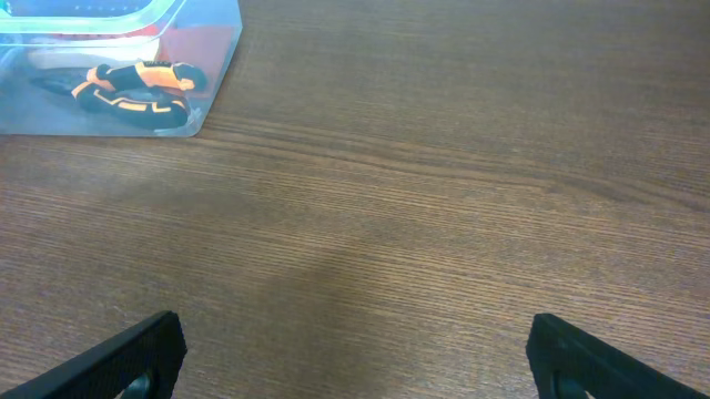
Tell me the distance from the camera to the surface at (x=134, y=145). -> 27.7 centimetres.
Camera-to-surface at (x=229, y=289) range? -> 20.8 centimetres.
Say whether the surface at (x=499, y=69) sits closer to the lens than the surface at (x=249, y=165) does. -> No.
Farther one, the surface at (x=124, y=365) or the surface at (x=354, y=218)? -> The surface at (x=354, y=218).
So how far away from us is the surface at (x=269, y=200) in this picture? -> 24.5 centimetres.
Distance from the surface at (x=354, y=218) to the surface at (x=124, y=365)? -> 17.1 centimetres.
